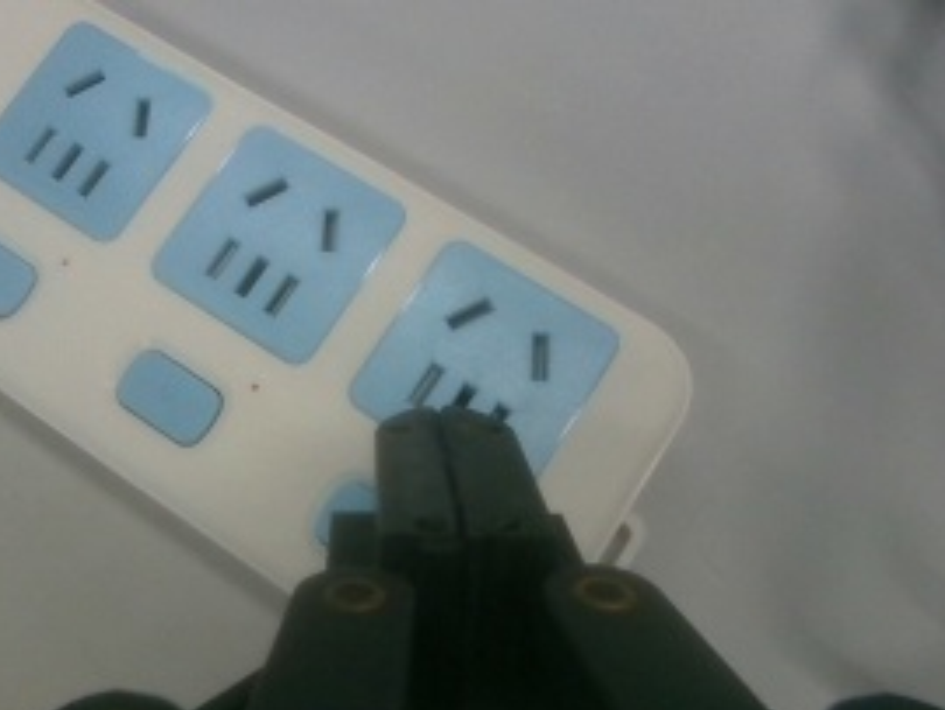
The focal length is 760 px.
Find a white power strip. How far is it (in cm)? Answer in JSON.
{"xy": [194, 278], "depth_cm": 13.3}
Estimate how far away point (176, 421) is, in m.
0.129
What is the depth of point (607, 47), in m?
0.168
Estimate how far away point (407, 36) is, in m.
0.172
